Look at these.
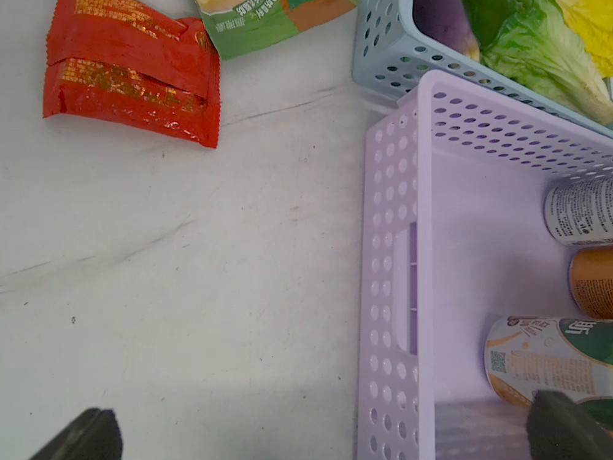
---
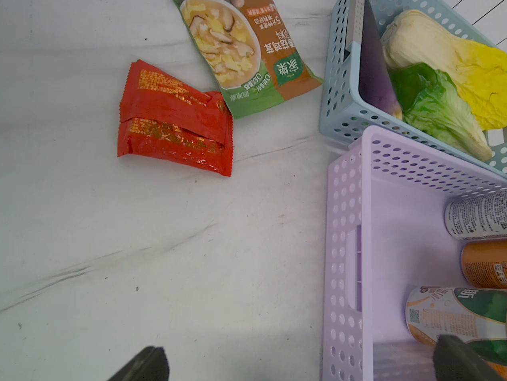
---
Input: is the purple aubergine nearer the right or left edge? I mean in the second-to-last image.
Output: Right
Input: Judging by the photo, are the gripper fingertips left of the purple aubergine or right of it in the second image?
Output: Left
